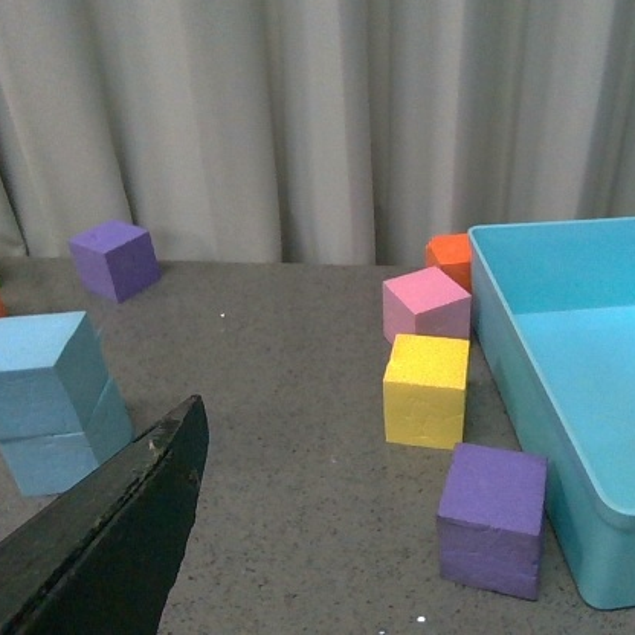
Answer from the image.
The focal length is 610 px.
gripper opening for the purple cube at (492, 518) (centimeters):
6
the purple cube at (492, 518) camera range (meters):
0.34
